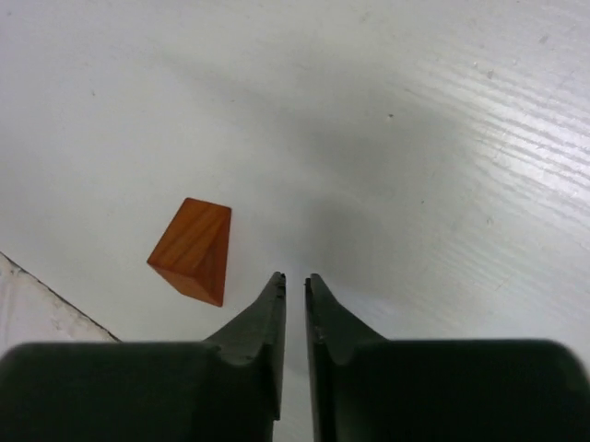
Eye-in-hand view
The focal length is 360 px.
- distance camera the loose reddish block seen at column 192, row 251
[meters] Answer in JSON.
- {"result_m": 0.178}
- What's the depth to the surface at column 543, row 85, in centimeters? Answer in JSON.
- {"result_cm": 13.0}
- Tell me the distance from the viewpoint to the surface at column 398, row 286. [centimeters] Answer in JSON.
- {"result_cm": 16.5}
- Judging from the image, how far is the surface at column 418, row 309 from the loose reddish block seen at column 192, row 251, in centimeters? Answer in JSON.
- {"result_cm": 11.1}
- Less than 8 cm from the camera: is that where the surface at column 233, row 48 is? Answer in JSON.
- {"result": false}
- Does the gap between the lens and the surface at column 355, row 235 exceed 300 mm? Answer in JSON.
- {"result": false}
